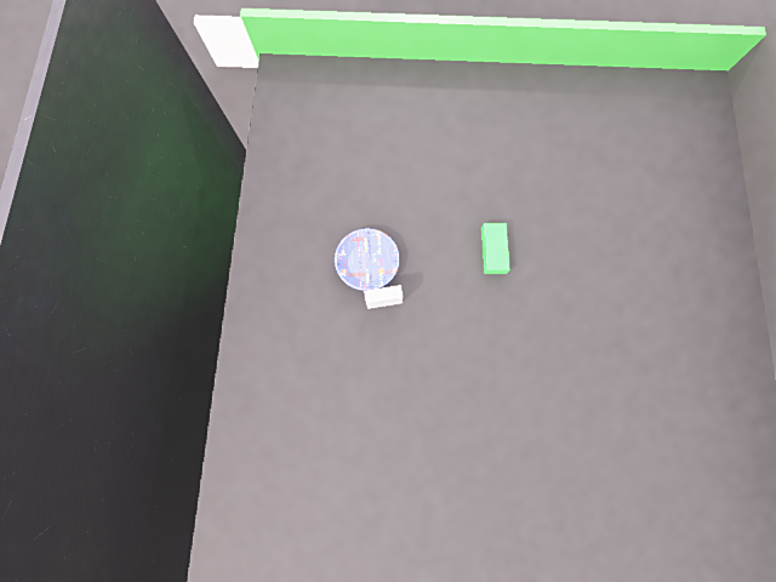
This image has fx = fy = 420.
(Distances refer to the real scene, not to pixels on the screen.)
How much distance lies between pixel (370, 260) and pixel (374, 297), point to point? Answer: 0.11 metres.
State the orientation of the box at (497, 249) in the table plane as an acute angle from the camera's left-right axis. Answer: 89°.
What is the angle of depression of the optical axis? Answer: 77°.
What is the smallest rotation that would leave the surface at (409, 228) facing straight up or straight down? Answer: 0°.
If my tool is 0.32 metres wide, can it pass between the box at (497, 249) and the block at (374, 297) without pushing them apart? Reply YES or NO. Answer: NO.
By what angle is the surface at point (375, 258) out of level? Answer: 0°.
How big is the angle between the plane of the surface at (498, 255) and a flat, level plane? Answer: 0°.
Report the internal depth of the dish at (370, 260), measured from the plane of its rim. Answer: 0.02 metres.
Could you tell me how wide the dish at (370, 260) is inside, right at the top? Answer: 0.12 metres.
